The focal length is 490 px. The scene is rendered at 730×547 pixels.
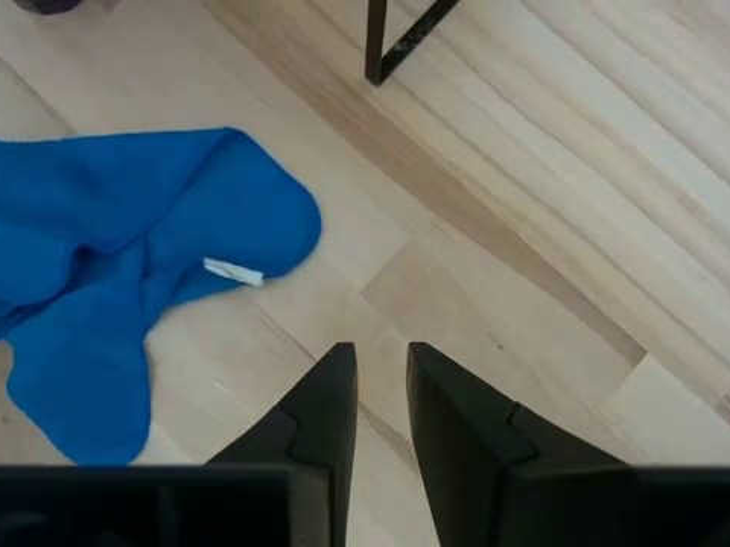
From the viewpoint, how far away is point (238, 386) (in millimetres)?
287

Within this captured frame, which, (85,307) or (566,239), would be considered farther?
(566,239)

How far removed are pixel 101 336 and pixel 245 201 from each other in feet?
0.37

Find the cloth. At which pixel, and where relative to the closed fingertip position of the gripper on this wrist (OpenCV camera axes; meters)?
[102,260], offset (-0.155, -0.026, 0.163)

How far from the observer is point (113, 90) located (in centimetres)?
30.2

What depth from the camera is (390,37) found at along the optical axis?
1.031 feet

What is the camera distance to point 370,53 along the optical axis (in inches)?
11.14

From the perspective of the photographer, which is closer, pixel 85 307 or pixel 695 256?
pixel 85 307

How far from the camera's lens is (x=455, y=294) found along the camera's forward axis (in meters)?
0.30

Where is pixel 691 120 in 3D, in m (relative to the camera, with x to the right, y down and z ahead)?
(0.207, -0.097, 0.320)

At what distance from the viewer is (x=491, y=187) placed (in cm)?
30.8

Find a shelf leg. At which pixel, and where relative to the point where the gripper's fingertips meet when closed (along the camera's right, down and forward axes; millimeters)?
(405, 43), offset (20, -166, 204)

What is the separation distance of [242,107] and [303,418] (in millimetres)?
276

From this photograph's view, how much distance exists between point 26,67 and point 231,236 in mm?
174

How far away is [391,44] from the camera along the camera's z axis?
0.31 meters

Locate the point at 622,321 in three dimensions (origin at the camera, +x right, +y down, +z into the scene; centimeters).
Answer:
(15.6, 2.9, 30.4)

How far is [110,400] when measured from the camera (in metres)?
0.27

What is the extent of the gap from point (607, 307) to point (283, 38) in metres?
0.26
